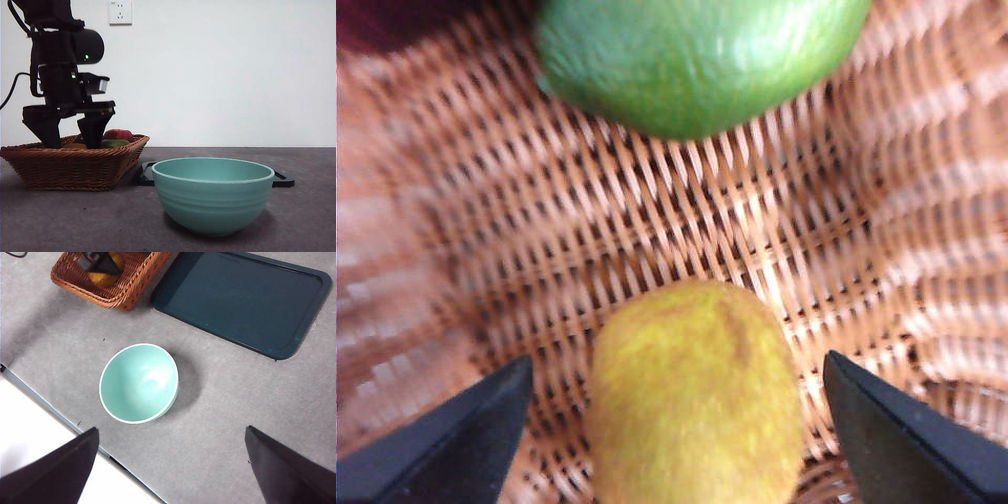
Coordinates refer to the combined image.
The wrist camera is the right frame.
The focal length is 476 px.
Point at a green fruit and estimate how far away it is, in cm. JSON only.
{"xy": [699, 58], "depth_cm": 10.2}
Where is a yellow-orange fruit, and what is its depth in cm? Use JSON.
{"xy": [693, 394], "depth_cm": 10.7}
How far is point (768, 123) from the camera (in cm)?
14.9
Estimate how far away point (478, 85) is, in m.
0.146
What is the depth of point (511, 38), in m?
0.145
